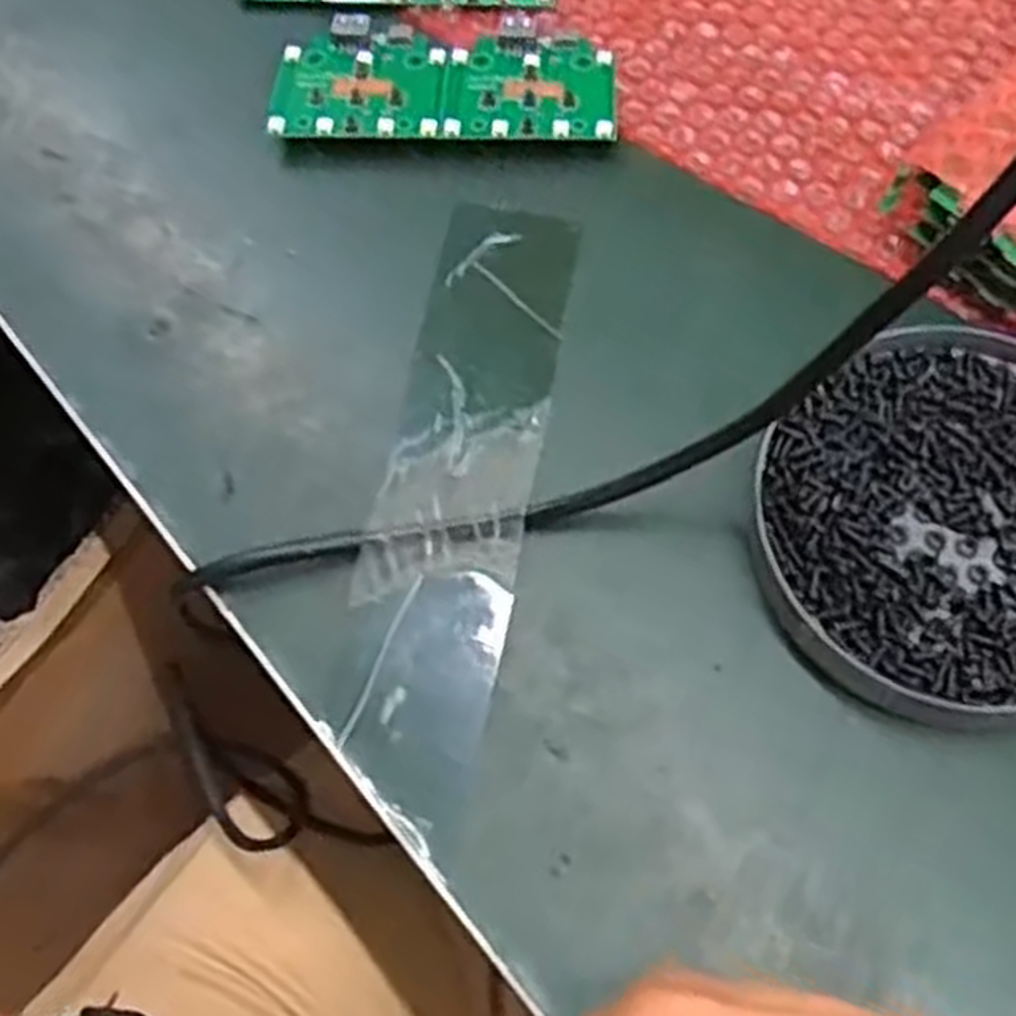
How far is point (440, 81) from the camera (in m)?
0.404
